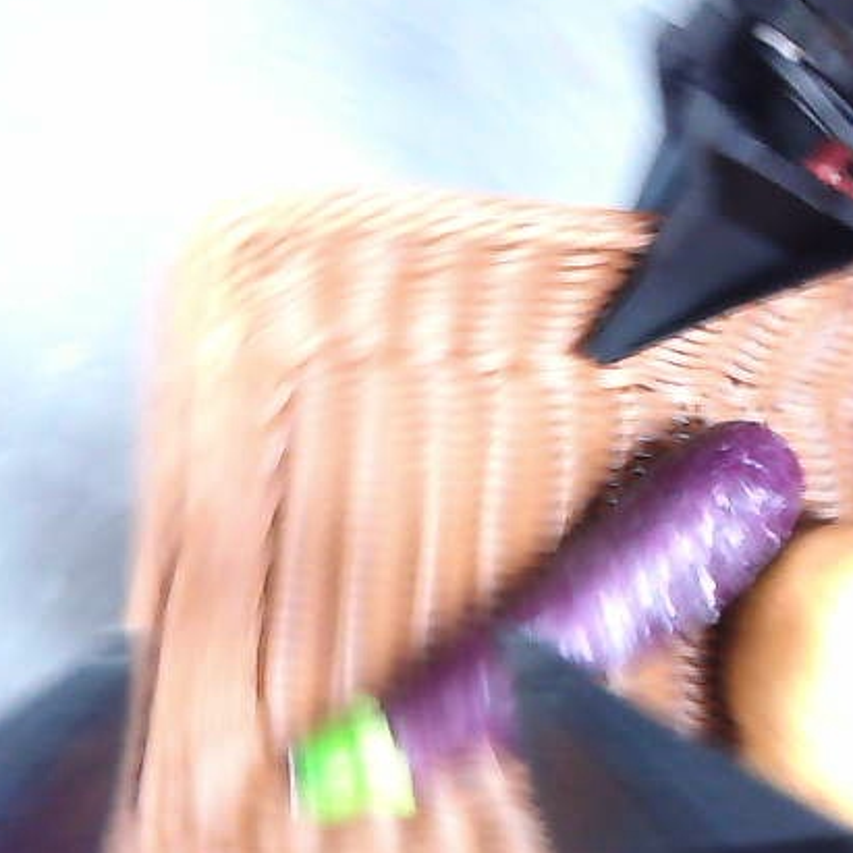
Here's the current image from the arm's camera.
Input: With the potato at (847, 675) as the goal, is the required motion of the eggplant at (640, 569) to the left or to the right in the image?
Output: right
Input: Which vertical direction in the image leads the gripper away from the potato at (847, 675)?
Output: up
